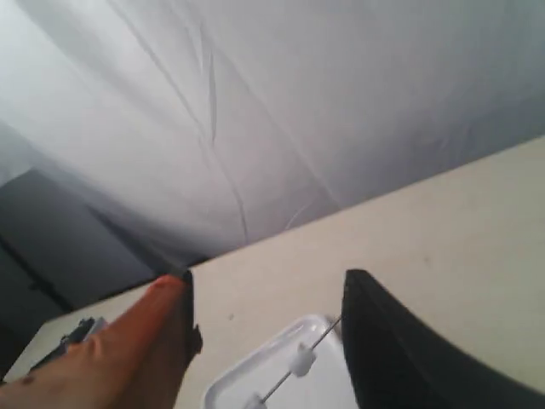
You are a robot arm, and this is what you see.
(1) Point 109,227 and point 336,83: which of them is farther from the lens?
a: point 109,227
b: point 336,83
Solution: a
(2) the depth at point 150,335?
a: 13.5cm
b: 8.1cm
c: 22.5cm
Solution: b
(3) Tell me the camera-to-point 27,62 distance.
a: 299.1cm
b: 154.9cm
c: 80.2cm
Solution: c
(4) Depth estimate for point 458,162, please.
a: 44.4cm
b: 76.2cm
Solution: b
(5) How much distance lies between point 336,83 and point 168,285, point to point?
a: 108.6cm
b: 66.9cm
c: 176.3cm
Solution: b
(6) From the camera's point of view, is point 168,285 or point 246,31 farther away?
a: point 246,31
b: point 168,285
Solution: a
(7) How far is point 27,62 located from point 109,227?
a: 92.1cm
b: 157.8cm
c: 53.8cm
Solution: c
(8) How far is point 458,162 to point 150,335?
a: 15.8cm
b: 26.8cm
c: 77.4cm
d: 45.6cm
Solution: c
